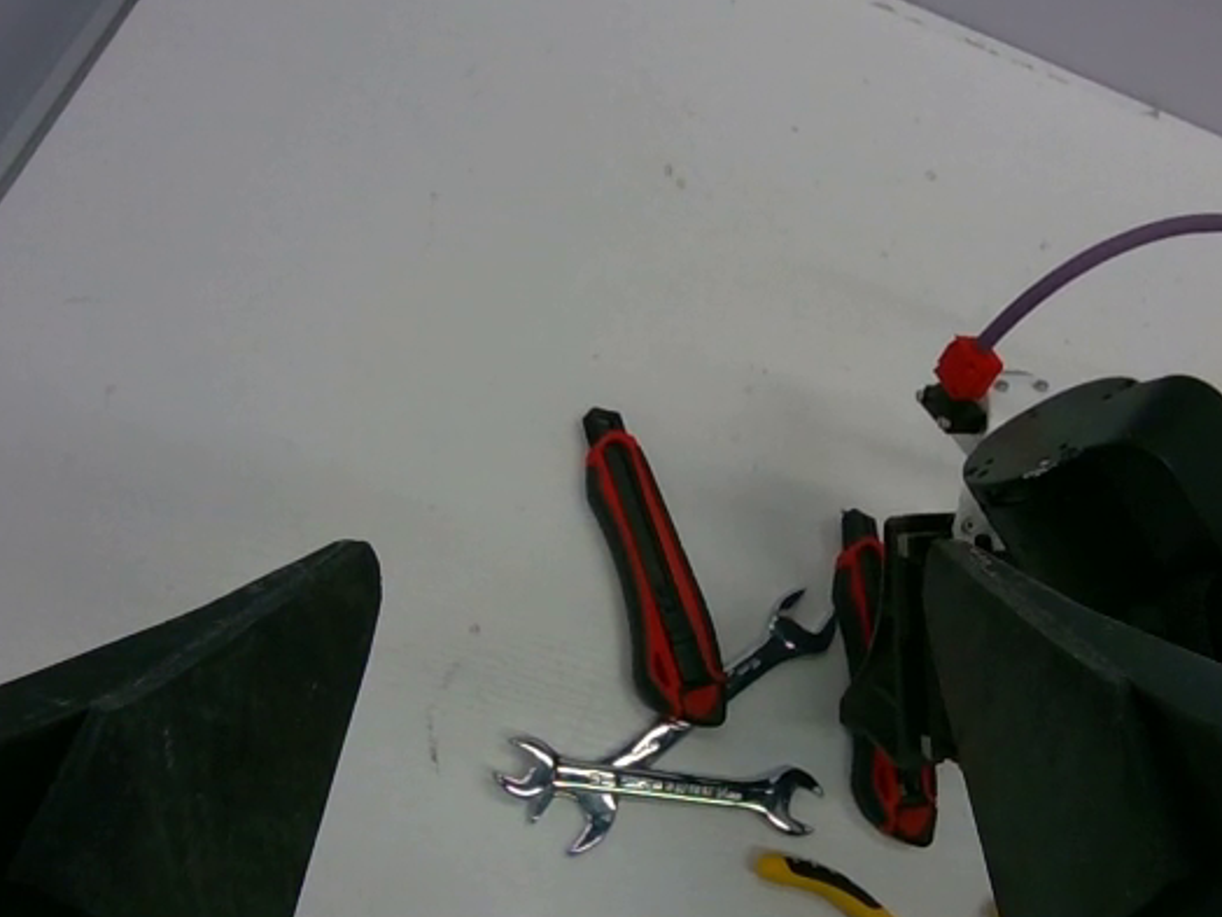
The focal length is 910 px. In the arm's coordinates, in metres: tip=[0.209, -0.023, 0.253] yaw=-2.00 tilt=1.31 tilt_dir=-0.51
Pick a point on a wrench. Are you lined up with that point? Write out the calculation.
Wrench: pixel (581, 780)
Going straight down, the gripper lands at: (505, 746)
Error right in the image ≈ 0.033 m
Error up in the image ≈ -0.014 m
Image right, in the arm's axes = (cos(yaw), sin(yaw)) = (cos(-2.00), sin(-2.00)) = (-0.416, -0.909)
Image up, in the arm's axes = (-sin(yaw), cos(yaw)) = (0.909, -0.416)
Move = error right · image right + error up · image up = 0.033 · (-0.416, -0.909) + (-0.014) · (0.909, -0.416) = (-0.026, -0.024) m
Goal = tip + move = (0.209, -0.023) + (-0.026, -0.024) = (0.183, -0.047) m
Length of the move = √((-0.026)² + (-0.024)²) = 0.035 m
Lined up (within 0.02 m)? 0.035 ≥ 0.02, so no
